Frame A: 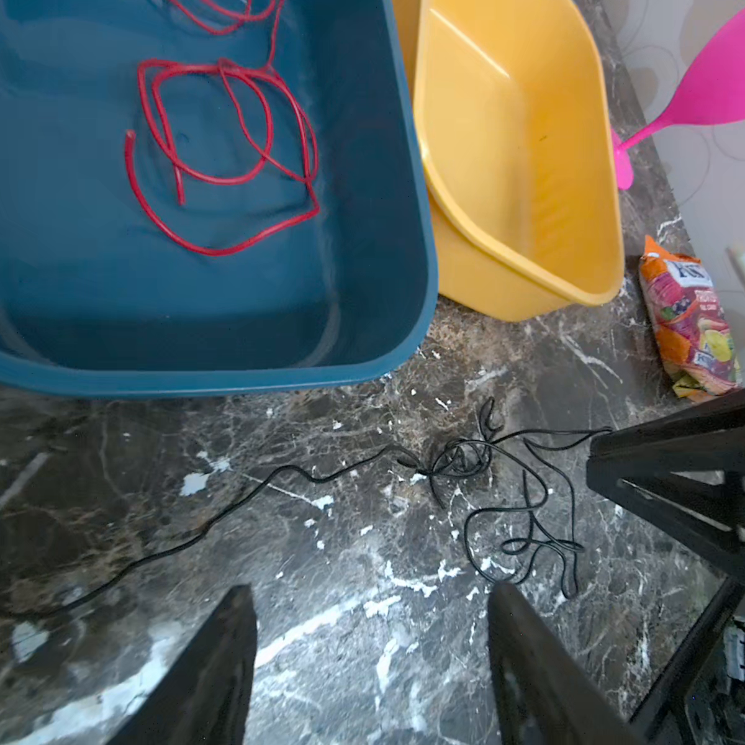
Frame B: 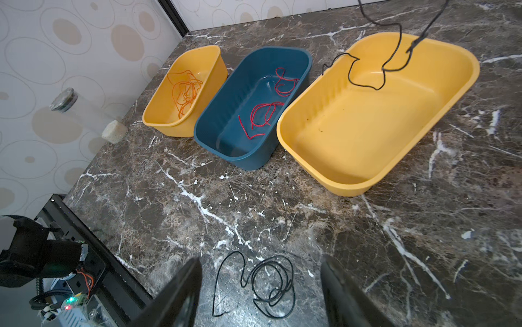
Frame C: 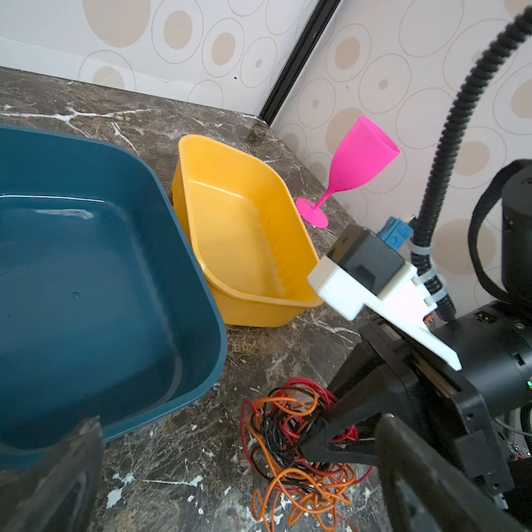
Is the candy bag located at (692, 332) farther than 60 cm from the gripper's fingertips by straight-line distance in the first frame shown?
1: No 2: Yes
1: No
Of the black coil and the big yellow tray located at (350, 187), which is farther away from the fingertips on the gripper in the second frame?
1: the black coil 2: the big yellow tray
1: the black coil
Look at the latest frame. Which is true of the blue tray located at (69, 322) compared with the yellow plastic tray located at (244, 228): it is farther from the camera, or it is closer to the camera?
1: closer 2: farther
1: closer
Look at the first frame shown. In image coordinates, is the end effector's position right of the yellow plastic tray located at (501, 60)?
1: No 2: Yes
1: No
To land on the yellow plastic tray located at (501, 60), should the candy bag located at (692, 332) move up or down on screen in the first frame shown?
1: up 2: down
1: up
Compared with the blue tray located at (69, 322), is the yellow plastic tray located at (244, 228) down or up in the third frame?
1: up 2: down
1: up
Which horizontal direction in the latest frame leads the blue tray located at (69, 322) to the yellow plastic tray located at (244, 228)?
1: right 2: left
1: right
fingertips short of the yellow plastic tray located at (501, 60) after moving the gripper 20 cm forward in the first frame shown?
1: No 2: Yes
2: Yes
